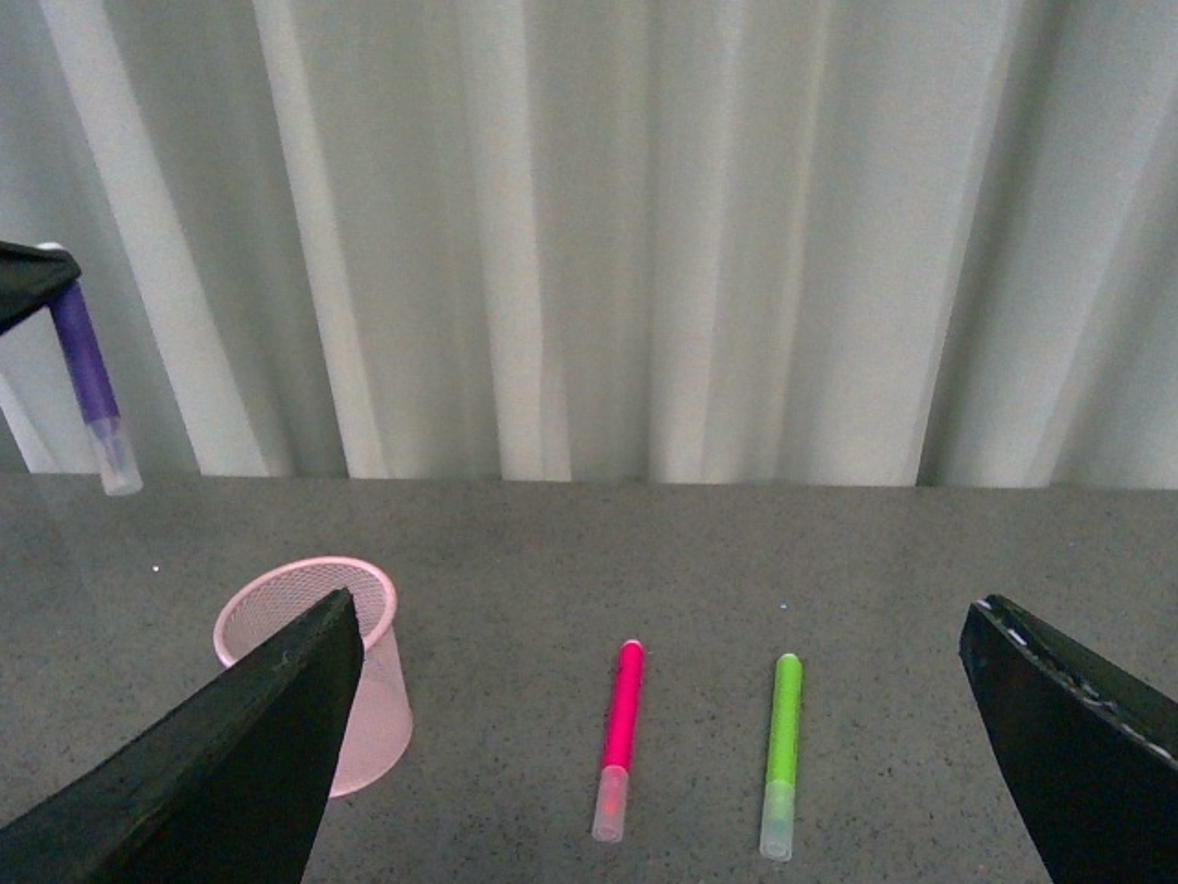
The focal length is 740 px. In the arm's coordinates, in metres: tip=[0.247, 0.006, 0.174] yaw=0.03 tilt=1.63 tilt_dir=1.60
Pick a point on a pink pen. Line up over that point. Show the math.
Pink pen: pixel (628, 686)
Going straight down, the gripper lands: below the picture
Gap right in the picture ≈ 0.006 m
Gap up in the picture ≈ 0.246 m
Picture right, in the arm's axes = (cos(yaw), sin(yaw)) = (cos(0.03), sin(0.03)) = (1.000, 0.030)
Picture up, in the arm's axes = (-sin(yaw), cos(yaw)) = (-0.030, 1.000)
Move = gap right × picture right + gap up × picture up = 0.006 × (1.000, 0.030) + 0.246 × (-0.030, 1.000) = (-0.001, 0.246) m
Goal = tip + move = (0.247, 0.006) + (-0.001, 0.246) = (0.246, 0.252) m
Distance to move = √((-0.001)² + 0.246²) = 0.246 m
Already lined up (within 0.02 m)? 0.246 ≥ 0.02, so no
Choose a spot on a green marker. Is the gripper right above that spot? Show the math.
Green marker: pixel (786, 686)
Going straight down, the gripper lands: below the picture
Gap right in the picture ≈ 0.102 m
Gap up in the picture ≈ 0.249 m
Picture right, in the arm's axes = (cos(yaw), sin(yaw)) = (cos(0.03), sin(0.03)) = (1.000, 0.030)
Picture up, in the arm's axes = (-sin(yaw), cos(yaw)) = (-0.030, 1.000)
Move = gap right × picture right + gap up × picture up = 0.102 × (1.000, 0.030) + 0.249 × (-0.030, 1.000) = (0.095, 0.252) m
Goal = tip + move = (0.247, 0.006) + (0.095, 0.252) = (0.342, 0.258) m
Distance to move = √(0.095² + 0.252²) = 0.269 m
Lined up (within 0.02 m)? 0.269 ≥ 0.02, so no
